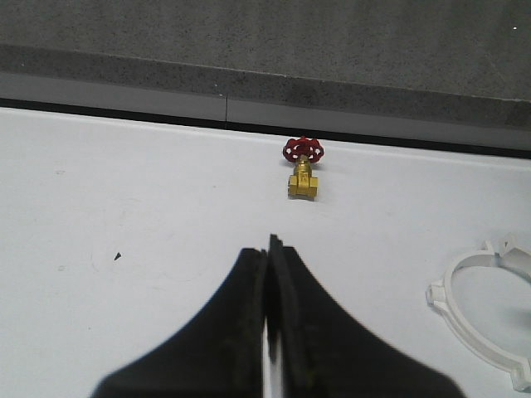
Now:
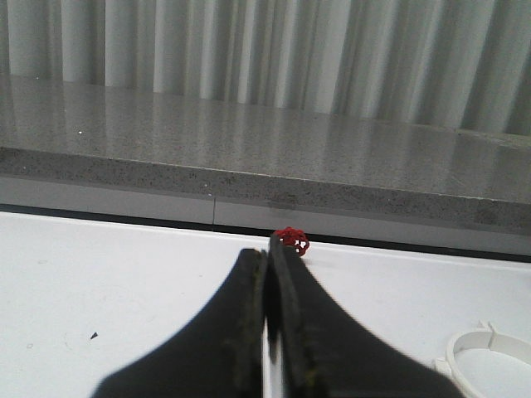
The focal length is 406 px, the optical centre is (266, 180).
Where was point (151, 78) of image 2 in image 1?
out of view
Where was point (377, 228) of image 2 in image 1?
[398, 127]
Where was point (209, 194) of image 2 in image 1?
[220, 94]
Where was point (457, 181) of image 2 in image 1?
[497, 72]
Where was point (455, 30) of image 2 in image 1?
out of view
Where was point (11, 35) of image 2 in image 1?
out of view
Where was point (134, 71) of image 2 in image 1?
out of view
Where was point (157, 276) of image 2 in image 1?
[172, 187]
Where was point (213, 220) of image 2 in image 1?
[226, 118]
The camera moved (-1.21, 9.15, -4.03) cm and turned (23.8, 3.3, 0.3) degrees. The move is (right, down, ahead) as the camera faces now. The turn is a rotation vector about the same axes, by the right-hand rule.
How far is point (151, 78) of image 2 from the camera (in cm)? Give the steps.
Same point in image 1: out of view, so can't triangulate
Depth by eye ≈ 110.5 cm
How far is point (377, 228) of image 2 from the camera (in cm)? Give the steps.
Same point in image 1: (398, 127)
Lens distortion: small
Corrected for the turn = (398, 127) rotated by (-23.8, -3.3, -0.3) degrees = (376, 298)
Disparity in y = 298 - 228 = 70 px
Pixels from centre = 298 - 180 = 118 px
Depth = (focal length * move down - pixels from centre * move ahead) / disparity = (406 * 9.15 - 118 * (-4.03)) / 70 = (3714.9 - (-475.54)) / 70 = 4190.44 / 70 = 59.9 cm
